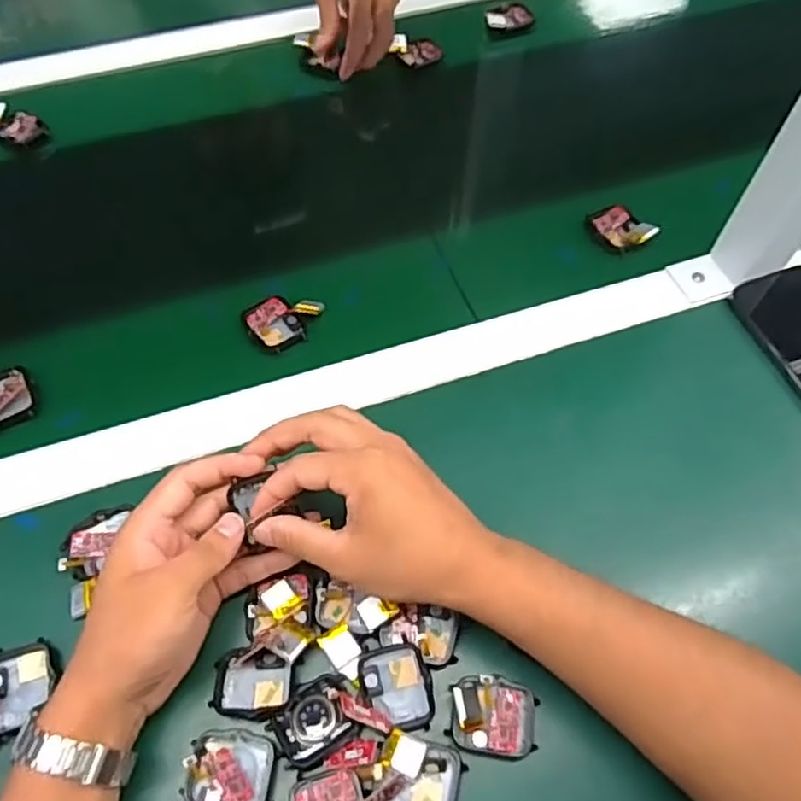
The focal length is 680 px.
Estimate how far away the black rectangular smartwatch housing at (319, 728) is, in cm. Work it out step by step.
Edge pixels: (281, 751), (354, 689)
Actual size ≈ 5.1 cm
Size in the image = √((354 − 281)² + (751 − 689)²) = 96 px
Depth = focal length × actual size / size in the image = 680 × 5.1 / 96 = 36.1 cm
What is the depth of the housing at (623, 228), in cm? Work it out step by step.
Edge pixels: (586, 218), (660, 231)
Actual size ≈ 6.2 cm
Size in the image = √((660 − 586)² + (231 − 218)²) = 75 px
Depth = focal length × actual size / size in the image = 680 × 6.2 / 75 = 56.2 cm
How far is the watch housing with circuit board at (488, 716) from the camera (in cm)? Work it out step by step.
Edge pixels: (494, 675), (494, 757)
Actual size ≈ 4.5 cm
Size in the image = 757 − 675 = 82 px
Depth = focal length × actual size / size in the image = 680 × 4.5 / 82 = 37.3 cm
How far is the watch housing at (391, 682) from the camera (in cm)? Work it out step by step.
Edge pixels: (404, 643), (404, 730)
Actual size ≈ 4.8 cm
Size in the image = 730 − 643 = 87 px
Depth = focal length × actual size / size in the image = 680 × 4.8 / 87 = 37.5 cm
